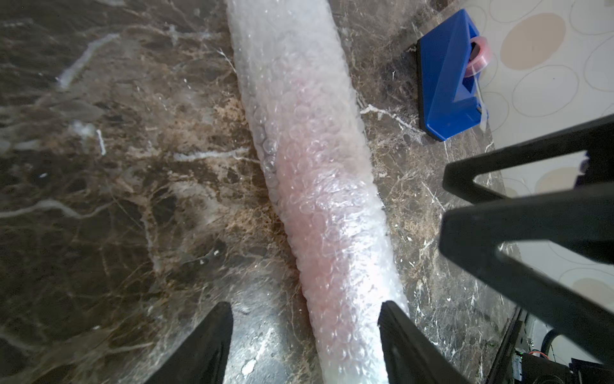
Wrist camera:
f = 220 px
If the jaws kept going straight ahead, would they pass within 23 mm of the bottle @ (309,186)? nope
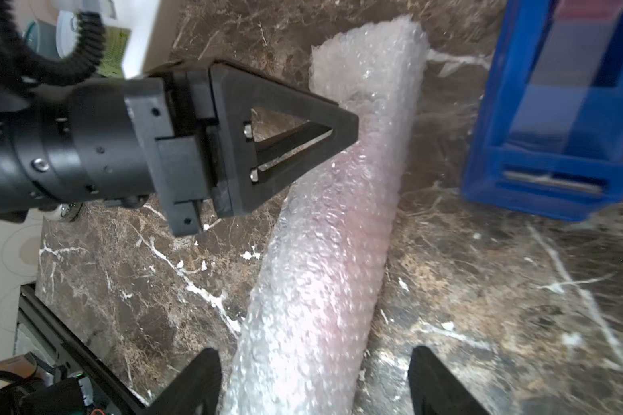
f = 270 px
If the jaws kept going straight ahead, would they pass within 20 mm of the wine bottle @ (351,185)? nope
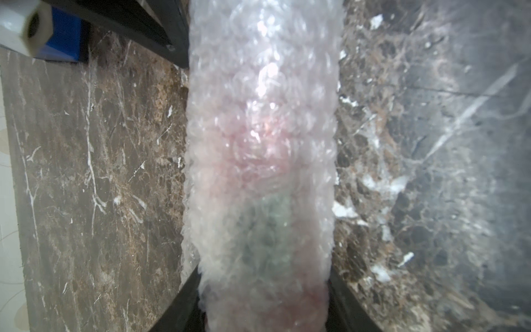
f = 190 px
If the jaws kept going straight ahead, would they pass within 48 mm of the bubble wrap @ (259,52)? nope
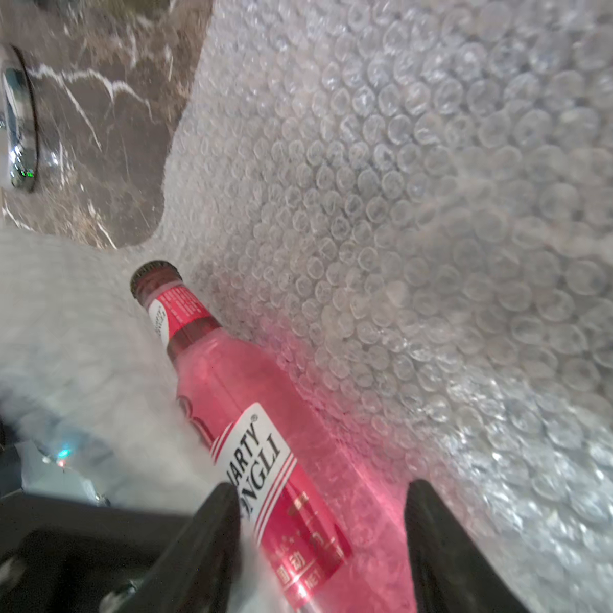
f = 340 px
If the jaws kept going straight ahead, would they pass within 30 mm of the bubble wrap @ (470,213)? nope
